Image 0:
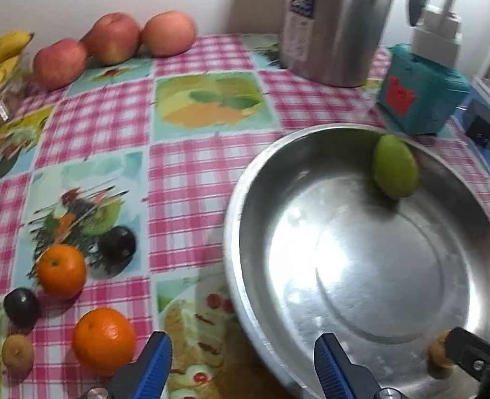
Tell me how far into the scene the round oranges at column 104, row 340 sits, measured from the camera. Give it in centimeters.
12.9
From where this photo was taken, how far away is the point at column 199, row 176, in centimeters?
23.7
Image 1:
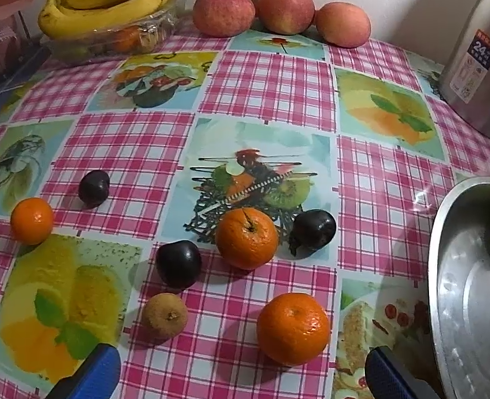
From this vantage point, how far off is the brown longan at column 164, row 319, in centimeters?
14.3
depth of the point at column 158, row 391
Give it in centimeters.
13.8
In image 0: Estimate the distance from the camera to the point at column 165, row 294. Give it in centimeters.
17.8
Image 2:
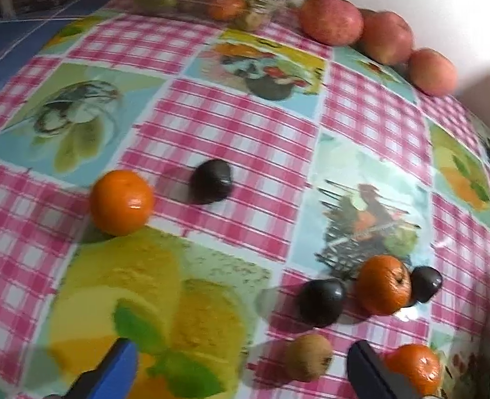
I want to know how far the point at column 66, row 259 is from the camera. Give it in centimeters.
14.5
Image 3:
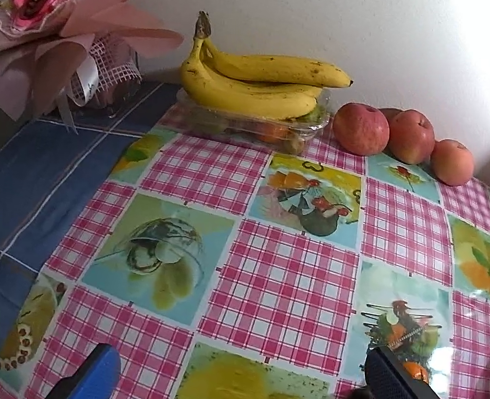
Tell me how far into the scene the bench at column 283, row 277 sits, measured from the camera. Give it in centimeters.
25.7
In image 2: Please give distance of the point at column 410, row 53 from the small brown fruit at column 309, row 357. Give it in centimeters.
39.2
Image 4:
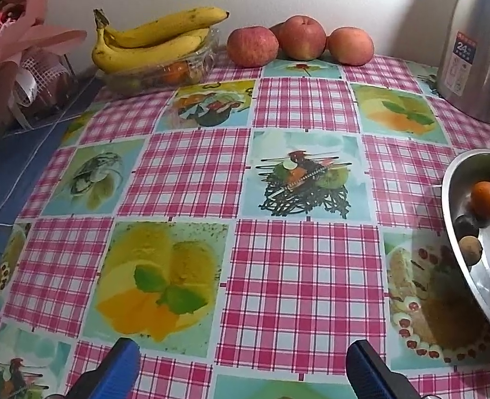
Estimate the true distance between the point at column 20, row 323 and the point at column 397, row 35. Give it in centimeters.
68.2
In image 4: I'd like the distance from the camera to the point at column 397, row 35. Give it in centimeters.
42.1
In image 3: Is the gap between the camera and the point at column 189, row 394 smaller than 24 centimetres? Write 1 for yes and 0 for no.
1
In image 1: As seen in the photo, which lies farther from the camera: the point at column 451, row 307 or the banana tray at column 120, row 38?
banana tray at column 120, row 38
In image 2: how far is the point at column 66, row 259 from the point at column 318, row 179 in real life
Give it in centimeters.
17.5
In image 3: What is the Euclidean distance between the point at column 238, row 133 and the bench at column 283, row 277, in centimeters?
19.6
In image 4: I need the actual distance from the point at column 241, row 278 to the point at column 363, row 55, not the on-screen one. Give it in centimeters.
39.6
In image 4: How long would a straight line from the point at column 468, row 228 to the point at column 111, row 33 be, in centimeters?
54.1
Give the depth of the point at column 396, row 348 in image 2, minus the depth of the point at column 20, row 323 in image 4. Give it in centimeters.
-6.7
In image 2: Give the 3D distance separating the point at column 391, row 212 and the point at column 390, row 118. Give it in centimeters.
11.7
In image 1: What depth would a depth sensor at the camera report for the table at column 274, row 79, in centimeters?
28.6
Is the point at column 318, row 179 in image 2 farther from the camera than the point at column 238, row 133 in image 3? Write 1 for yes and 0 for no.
0
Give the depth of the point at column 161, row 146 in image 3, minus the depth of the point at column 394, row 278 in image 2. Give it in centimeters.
21.2
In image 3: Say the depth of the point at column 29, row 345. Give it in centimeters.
18.9
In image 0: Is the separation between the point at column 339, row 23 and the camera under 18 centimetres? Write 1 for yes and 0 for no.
0
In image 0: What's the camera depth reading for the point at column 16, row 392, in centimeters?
12.5
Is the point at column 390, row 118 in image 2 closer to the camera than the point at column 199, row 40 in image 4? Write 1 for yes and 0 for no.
1
